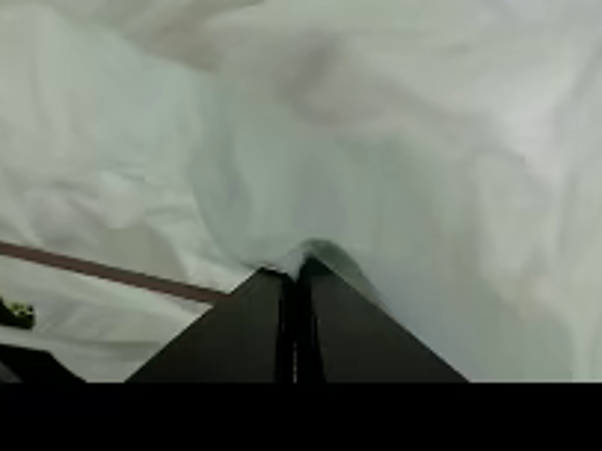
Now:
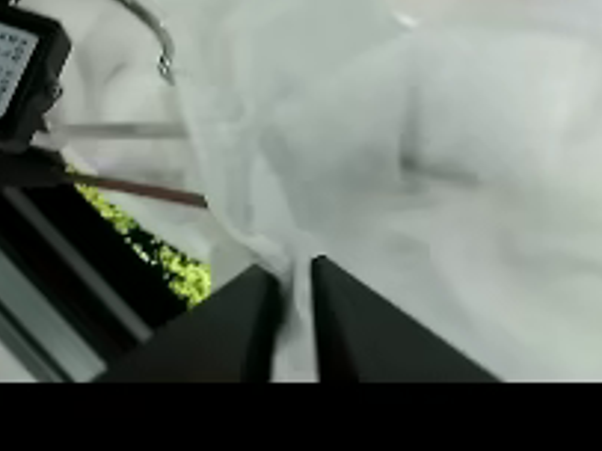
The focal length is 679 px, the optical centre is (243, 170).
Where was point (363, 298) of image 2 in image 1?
on the gripper
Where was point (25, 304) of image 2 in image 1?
out of view
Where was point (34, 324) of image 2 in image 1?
out of view
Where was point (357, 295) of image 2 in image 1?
on the gripper
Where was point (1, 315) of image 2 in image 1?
out of view
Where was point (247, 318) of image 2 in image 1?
on the gripper
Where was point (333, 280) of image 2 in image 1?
on the gripper
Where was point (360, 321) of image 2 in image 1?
on the gripper
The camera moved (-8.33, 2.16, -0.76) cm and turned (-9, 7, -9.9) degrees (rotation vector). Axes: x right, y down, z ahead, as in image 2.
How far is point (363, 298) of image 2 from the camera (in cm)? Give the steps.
In image 1: it moves with the camera, so can't triangulate
Depth by eye: about 14.2 cm
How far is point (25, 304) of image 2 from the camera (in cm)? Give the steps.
In image 1: out of view, so can't triangulate
Depth by eye: about 49.8 cm
